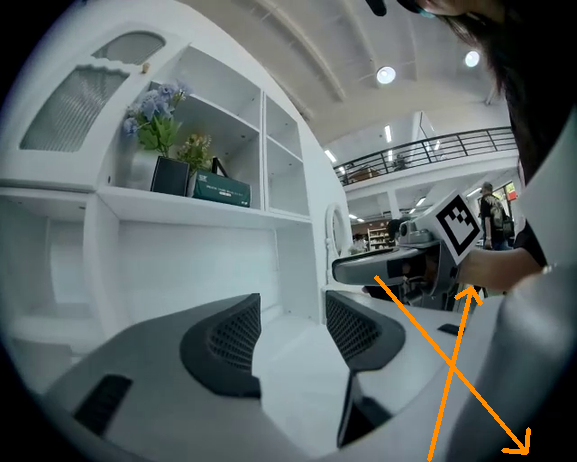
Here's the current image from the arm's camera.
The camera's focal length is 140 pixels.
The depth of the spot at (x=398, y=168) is 323.8 cm.
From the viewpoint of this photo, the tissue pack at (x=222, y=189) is 31.2 cm away.
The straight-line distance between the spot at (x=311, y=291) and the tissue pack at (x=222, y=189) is 57.2 cm.
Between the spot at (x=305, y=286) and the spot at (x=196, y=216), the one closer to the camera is the spot at (x=196, y=216).
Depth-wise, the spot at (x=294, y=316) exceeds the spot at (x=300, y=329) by 12.4 cm.
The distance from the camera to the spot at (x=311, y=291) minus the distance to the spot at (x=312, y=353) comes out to 22.0 cm.
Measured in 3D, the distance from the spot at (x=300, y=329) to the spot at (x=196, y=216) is 61.6 cm.
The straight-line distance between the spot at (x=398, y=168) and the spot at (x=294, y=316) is 472.1 cm.
